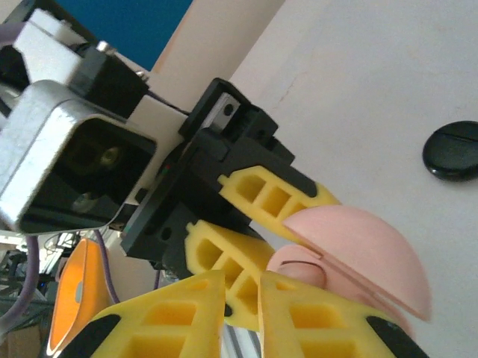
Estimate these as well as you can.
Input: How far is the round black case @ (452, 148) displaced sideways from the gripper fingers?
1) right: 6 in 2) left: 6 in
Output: 1)
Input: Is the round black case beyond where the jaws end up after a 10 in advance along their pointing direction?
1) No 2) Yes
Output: 1)
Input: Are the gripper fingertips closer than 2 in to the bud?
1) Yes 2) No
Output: 1)
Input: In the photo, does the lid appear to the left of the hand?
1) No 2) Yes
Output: 1)
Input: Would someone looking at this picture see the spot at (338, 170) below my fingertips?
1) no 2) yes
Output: 1)
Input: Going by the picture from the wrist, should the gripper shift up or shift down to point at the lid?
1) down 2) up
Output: 2)
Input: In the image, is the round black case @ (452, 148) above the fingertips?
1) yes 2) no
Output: 1)
